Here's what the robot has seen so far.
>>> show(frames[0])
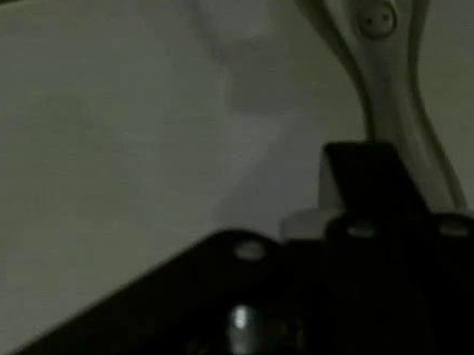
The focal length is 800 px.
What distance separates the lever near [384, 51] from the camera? 9.0 inches
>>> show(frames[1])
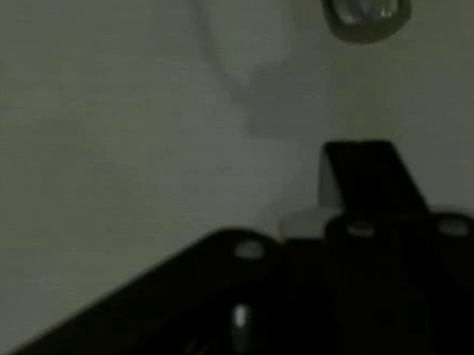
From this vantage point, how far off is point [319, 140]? 15.4 inches
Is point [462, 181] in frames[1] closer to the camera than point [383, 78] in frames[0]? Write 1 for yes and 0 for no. 0
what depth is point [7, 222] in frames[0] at 14.7 inches
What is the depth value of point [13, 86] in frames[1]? 15.7 inches
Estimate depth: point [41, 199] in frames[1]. 15.9 inches
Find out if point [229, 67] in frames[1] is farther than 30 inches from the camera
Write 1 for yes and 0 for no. 0
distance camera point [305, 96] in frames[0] 14.2 inches
